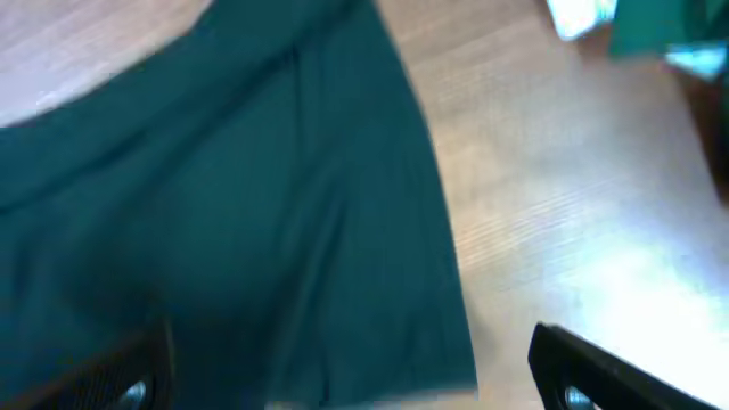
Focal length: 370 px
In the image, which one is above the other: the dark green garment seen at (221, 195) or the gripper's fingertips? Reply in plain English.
In the image, the dark green garment seen at (221, 195) is above the gripper's fingertips.

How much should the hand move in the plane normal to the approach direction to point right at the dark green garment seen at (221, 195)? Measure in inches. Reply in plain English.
Go 4.1 inches left and 1.4 inches down.

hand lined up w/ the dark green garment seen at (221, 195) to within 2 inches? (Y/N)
N.

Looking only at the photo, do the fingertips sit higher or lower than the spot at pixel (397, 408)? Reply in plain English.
The fingertips are higher in the photo.

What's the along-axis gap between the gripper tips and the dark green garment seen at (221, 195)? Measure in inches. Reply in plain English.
7.0 inches forward.

